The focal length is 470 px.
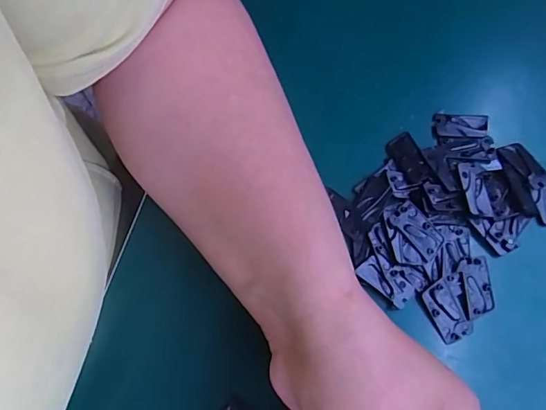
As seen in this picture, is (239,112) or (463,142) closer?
(239,112)

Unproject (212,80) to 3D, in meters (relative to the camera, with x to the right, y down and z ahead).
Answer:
(-0.030, -0.061, 0.231)

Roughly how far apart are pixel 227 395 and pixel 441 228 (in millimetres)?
156

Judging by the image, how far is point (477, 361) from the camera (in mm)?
264

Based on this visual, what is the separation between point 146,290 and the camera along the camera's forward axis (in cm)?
28.2

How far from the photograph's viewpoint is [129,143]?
253mm

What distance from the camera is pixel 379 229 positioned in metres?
0.28

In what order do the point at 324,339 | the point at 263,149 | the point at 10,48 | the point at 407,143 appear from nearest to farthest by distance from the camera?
the point at 10,48, the point at 324,339, the point at 263,149, the point at 407,143

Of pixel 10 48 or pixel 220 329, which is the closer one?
pixel 10 48

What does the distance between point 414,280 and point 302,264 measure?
0.10 m

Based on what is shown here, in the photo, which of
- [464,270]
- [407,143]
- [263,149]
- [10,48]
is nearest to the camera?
[10,48]

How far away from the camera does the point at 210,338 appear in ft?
0.91

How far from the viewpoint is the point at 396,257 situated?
0.897 ft

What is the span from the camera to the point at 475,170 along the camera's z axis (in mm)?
283

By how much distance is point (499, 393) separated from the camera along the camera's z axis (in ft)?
0.85

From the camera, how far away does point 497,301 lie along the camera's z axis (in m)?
0.27

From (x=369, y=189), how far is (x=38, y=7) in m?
0.20

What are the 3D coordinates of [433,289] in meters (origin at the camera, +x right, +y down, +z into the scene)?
(0.092, 0.048, 0.270)

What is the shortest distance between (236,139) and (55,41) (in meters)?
0.09

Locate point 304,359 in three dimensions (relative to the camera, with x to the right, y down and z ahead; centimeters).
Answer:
(1.3, 6.5, 19.7)

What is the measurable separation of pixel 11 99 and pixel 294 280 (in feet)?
0.41

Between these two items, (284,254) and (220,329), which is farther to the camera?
(220,329)

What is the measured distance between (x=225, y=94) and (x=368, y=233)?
117 millimetres
